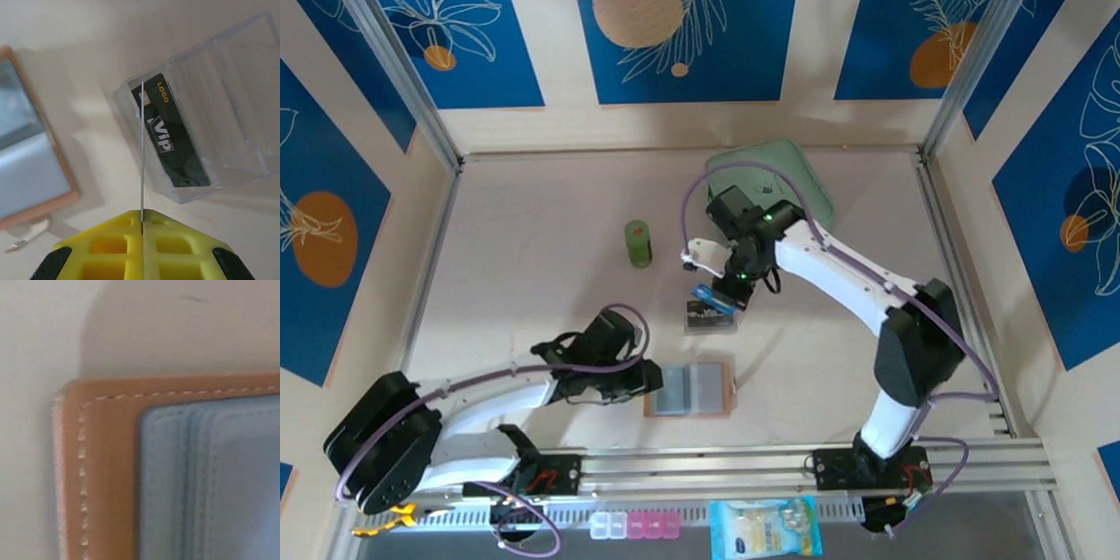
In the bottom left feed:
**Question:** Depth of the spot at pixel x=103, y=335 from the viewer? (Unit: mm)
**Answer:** approximately 88 millimeters

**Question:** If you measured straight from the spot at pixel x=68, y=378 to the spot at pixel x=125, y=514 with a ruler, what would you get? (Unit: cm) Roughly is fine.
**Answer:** approximately 2 centimeters

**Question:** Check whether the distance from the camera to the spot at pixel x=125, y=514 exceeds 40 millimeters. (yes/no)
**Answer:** yes

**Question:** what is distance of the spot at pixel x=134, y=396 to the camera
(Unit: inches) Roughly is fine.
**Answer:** approximately 4 inches

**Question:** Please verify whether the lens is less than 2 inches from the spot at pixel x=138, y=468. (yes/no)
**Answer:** no

